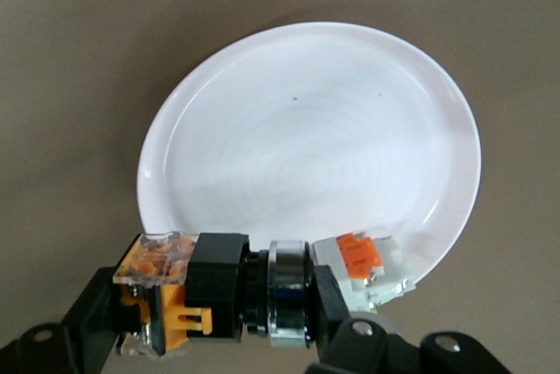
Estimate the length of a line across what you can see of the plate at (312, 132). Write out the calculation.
Real span ≈ 17.5 cm
Edge pixels: (160, 112), (480, 169)
Span in pixels = √((480 − 160)² + (169 − 112)²) = 325 px
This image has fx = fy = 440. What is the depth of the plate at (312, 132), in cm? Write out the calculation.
Distance = focal length × real span / span in pixels = 440 × 17.5 / 325 = 23.7 cm
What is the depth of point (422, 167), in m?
0.249
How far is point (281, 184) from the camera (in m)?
0.251
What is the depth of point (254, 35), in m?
0.207
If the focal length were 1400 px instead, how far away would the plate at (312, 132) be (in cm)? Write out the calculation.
Distance = focal length × real span / span in pixels = 1400 × 17.5 / 325 = 75.4 cm
